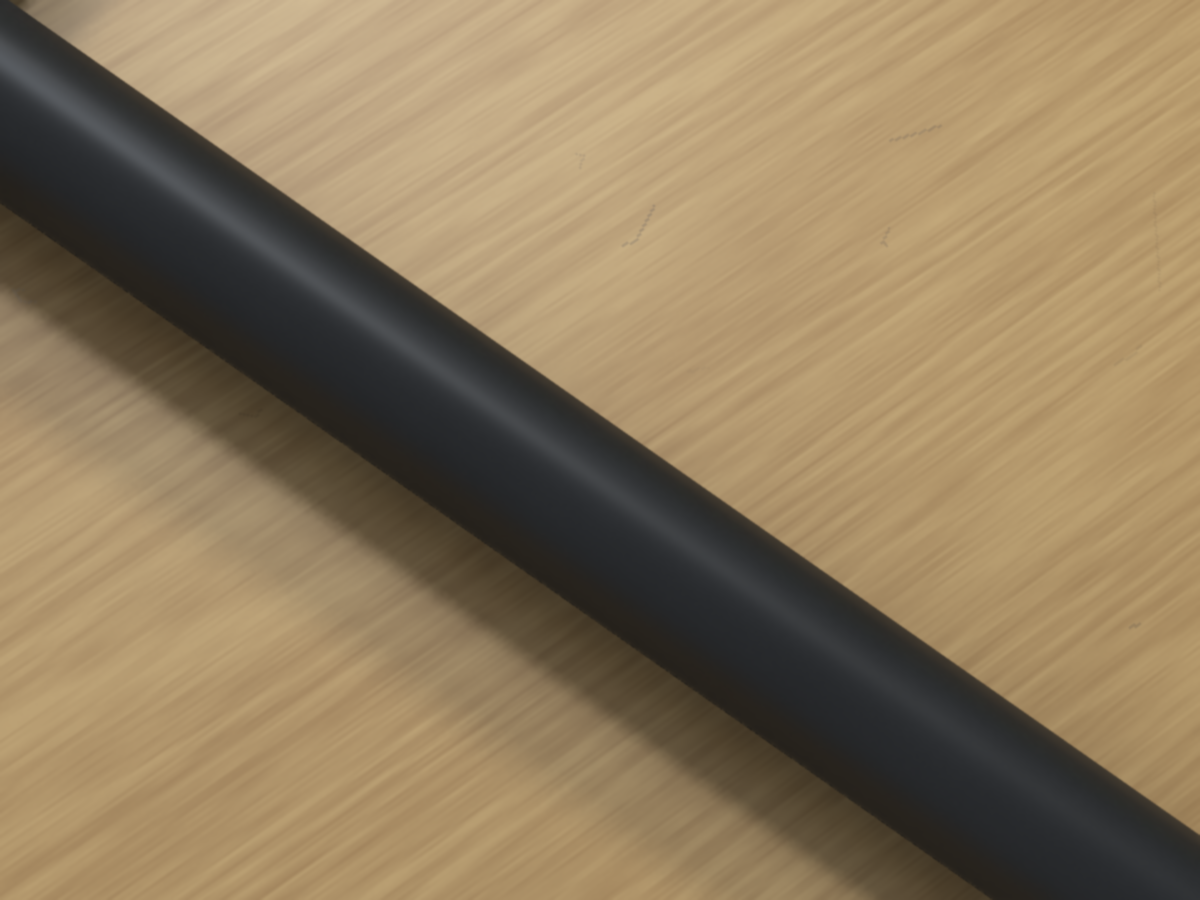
How far does point (358,417) lie from the point of view of this shot?
Answer: 519 millimetres
From this vantage point, how far off is point (1177,562)?
Answer: 556 millimetres
what is distance of point (383,748) to the camera
Answer: 527 millimetres
